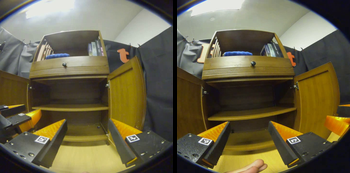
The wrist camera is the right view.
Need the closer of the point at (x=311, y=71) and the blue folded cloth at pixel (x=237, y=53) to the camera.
the point at (x=311, y=71)
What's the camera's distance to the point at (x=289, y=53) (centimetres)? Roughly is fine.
108 centimetres
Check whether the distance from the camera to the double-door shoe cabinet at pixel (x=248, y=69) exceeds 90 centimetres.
no
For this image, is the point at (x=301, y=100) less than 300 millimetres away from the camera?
no
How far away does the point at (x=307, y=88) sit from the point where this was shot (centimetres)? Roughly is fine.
36 centimetres
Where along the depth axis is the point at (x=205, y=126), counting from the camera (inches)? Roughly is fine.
10 inches
